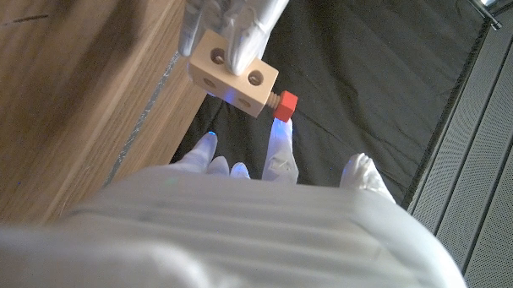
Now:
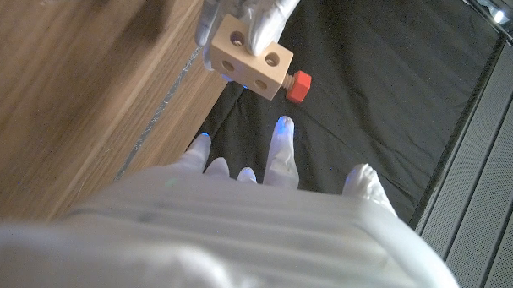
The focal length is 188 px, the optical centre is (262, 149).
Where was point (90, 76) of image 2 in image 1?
[57, 98]
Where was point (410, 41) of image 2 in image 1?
[397, 29]
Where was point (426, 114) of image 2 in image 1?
[414, 103]
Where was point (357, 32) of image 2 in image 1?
[345, 22]
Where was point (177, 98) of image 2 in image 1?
[160, 104]
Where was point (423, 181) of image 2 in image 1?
[412, 168]
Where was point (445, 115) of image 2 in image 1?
[432, 103]
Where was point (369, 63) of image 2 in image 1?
[357, 54]
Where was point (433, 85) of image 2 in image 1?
[420, 74]
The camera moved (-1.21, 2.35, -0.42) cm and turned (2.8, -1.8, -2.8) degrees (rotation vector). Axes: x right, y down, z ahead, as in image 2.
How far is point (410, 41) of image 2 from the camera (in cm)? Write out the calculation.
Match in image 1: (397, 29)
Lens distortion: small, but non-square pixels can throw off triangulation
Depth by eye ≈ 71.1 cm
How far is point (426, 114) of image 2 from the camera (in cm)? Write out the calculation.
Match in image 1: (414, 103)
Lens distortion: small
With the camera's turn undone = (414, 103) rotated by (-2.8, 1.8, 2.8) degrees = (424, 119)
Disparity in y = 119 - 114 = 5 px, too small to triangulate
Depth by eye ≈ 71.4 cm
